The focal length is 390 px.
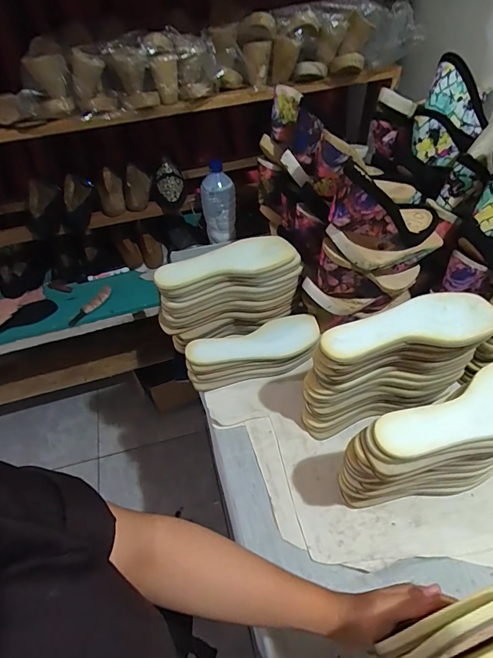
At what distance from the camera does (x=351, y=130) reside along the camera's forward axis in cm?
117.0

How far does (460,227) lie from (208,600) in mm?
660

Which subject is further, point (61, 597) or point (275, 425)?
point (275, 425)

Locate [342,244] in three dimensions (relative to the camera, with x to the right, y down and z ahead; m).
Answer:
(0.146, -0.129, 0.595)

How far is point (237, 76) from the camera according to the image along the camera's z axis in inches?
31.48

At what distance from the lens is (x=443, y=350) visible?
0.521 meters

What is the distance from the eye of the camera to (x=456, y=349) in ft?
1.716

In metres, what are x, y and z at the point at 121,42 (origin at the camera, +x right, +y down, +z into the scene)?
(-0.227, -0.518, 0.708)

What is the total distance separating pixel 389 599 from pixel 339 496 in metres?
0.227

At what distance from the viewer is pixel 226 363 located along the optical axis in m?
0.667

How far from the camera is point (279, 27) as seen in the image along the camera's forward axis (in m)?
0.743

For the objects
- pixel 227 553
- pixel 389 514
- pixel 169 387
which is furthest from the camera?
pixel 169 387

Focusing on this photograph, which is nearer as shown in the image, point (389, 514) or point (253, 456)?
point (389, 514)

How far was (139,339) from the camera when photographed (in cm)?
142.6

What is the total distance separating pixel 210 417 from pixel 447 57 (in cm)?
72.7

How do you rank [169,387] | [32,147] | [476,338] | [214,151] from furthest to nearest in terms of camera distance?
[169,387], [214,151], [32,147], [476,338]

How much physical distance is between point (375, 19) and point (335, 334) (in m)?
0.667

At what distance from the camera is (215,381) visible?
2.248 ft

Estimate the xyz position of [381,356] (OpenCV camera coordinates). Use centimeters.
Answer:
(18.0, 3.6, 51.8)

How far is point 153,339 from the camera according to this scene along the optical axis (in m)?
1.425

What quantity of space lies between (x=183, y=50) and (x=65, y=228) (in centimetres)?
47.2

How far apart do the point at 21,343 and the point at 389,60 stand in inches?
42.96

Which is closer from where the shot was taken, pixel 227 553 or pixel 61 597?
pixel 61 597
